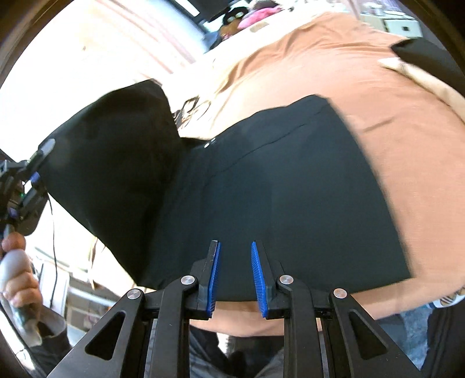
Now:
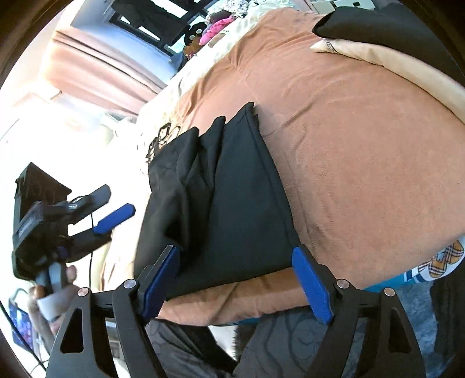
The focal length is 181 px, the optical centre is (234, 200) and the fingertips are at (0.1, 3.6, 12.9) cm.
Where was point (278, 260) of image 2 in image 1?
[371, 278]
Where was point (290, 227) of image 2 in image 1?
[390, 239]
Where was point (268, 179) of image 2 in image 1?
[363, 181]
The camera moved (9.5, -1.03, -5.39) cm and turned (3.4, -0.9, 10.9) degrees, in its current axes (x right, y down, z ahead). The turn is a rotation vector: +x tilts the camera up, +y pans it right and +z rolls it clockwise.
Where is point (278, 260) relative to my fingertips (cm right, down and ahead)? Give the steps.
Match in image 1: (371, 278)
Lens distortion: too large to triangulate
Depth ≈ 15.4 cm
Right of the camera ≈ 4.0 cm
Down from the camera ≈ 5.5 cm
From the fingertips = (right, down, depth) - fingertips = (4.0, 5.5, 15.4) - (0.1, 3.6, 12.9) = (3.9, 1.9, 2.5) cm
Between the fingers? no
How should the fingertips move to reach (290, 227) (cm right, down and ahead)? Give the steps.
Match in image 1: (390, 239)
Lens distortion: too large to triangulate
Depth ≈ 15.9 cm
Right of the camera ≈ 5.1 cm
Down from the camera ≈ 2.6 cm
From the fingertips = (right, down, depth) - fingertips = (5.1, 2.6, 15.9) - (0.1, 3.6, 12.9) = (5.0, -1.0, 3.0) cm
Between the fingers? no
